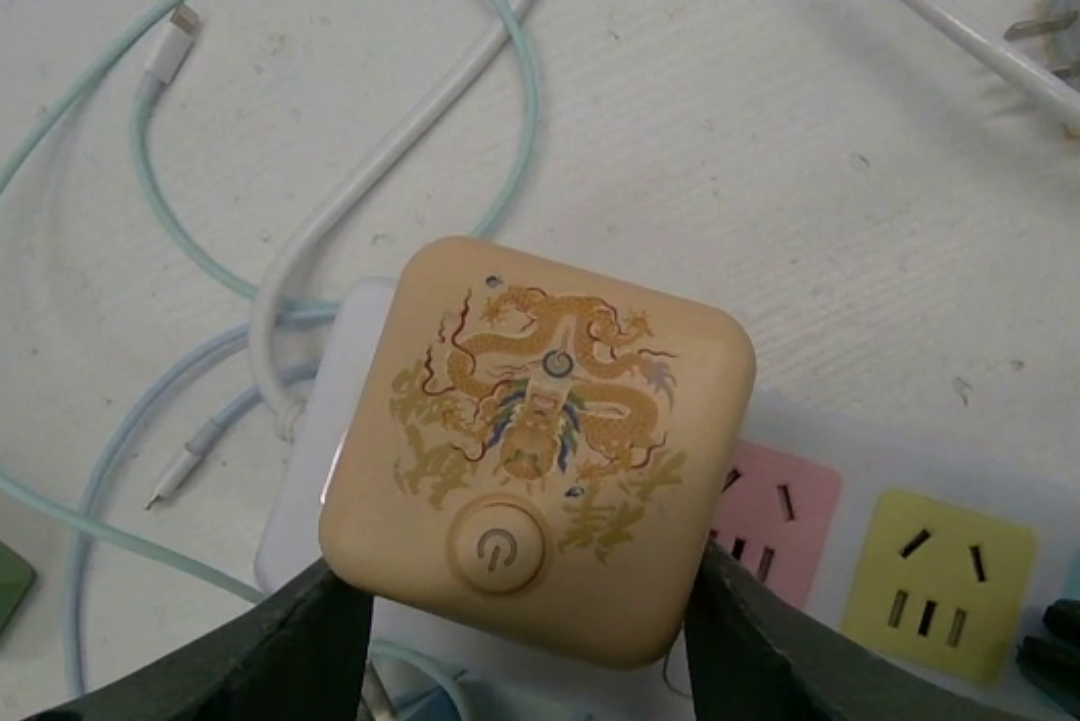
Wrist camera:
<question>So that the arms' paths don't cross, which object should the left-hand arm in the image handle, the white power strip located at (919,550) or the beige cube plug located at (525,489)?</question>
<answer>the beige cube plug</answer>
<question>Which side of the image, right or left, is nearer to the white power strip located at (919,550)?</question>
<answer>right</answer>
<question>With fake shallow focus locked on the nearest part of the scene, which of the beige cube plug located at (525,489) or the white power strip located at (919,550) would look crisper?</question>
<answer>the beige cube plug</answer>
